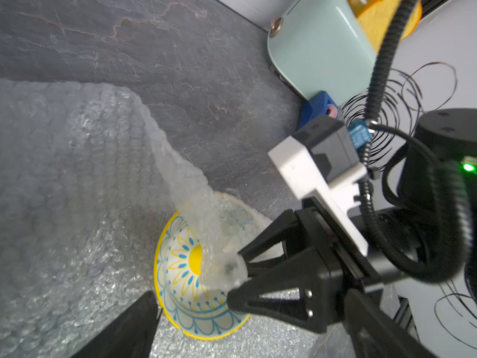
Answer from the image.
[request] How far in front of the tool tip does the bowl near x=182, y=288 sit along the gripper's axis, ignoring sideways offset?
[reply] Still 6.3 centimetres.
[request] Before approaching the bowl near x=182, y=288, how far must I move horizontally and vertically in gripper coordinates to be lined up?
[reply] It's 6.4 centimetres to the left and 8.2 centimetres down.
